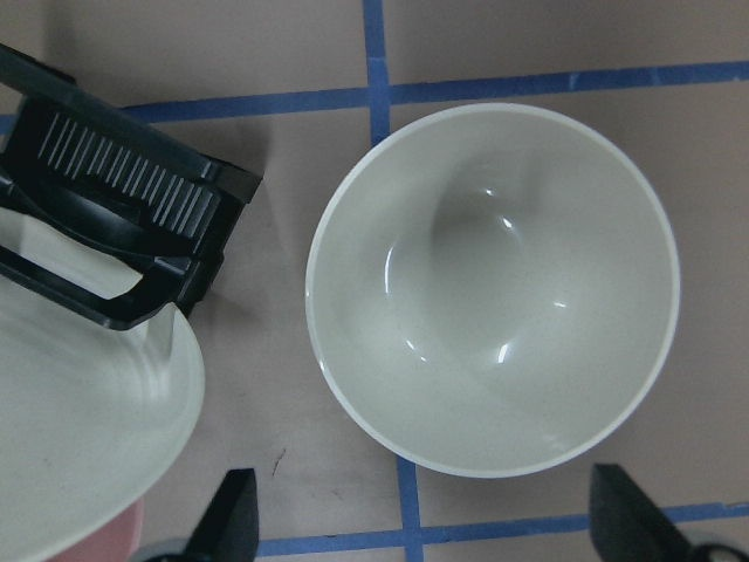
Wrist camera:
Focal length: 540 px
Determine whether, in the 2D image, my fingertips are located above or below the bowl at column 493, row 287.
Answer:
below
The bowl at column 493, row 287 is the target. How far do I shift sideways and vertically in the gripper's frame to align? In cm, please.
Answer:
4.8 to the right; 4.0 up
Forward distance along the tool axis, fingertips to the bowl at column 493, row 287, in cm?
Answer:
13.4
